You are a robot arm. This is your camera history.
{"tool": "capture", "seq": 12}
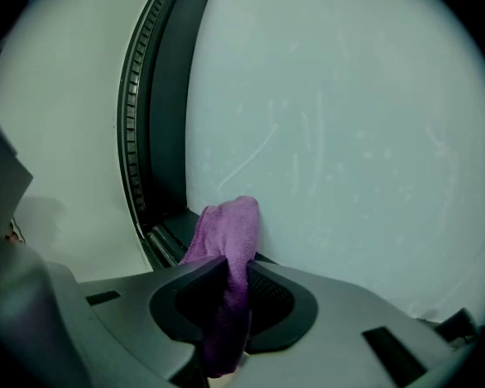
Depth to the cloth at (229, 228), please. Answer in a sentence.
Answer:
The camera is separated from the cloth at (229, 228) by 11.4 cm.
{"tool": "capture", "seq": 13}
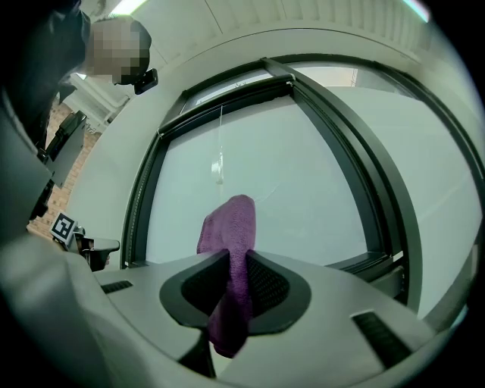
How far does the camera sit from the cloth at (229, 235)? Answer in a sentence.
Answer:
The depth of the cloth at (229, 235) is 11.0 cm.
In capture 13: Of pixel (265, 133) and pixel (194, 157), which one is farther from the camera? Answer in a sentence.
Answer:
Of the pair pixel (194, 157) and pixel (265, 133), the one farther out is pixel (194, 157).
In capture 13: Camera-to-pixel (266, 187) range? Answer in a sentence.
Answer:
Pixel (266, 187) has a depth from the camera of 34.6 cm.
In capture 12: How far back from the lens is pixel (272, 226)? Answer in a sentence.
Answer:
The photo places pixel (272, 226) at a depth of 12.3 cm.
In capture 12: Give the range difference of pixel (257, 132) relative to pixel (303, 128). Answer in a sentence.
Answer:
The depth of pixel (257, 132) minus the depth of pixel (303, 128) comes out to 2.2 cm.
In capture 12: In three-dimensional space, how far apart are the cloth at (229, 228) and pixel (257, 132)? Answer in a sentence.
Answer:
The cloth at (229, 228) and pixel (257, 132) are 9.3 cm apart.
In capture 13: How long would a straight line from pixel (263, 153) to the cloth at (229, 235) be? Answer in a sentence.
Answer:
The distance of pixel (263, 153) from the cloth at (229, 235) is about 35.2 cm.
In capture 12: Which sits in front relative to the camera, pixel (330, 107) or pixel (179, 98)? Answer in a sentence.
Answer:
Of pixel (330, 107) and pixel (179, 98), the lower depth value goes to pixel (330, 107).
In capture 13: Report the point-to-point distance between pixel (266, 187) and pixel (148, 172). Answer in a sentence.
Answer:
The distance of pixel (266, 187) from pixel (148, 172) is about 59.1 cm.
